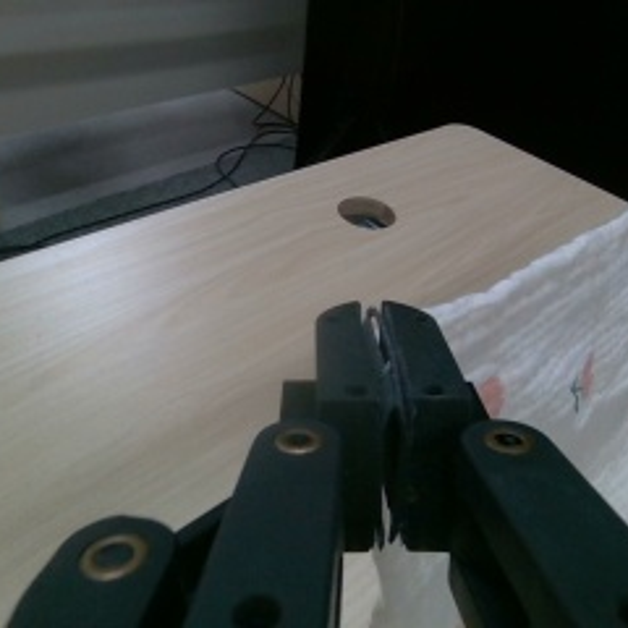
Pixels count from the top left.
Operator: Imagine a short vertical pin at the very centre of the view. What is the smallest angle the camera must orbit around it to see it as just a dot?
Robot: 48°.
